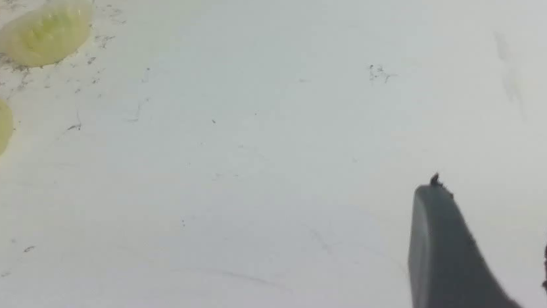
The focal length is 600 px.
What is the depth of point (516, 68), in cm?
31.1
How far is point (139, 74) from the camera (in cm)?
34.0
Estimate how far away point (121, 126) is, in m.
0.312
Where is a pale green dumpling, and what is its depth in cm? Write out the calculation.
Location: (47, 32)
Opposite edges: (5, 54), (90, 14)
Size in pixels = √((90 - 5)² + (54 - 14)²) = 94 px
True size ≈ 5.5 cm
Depth = focal length × true size / size in pixels = 600 × 5.5 / 94 = 35.1 cm
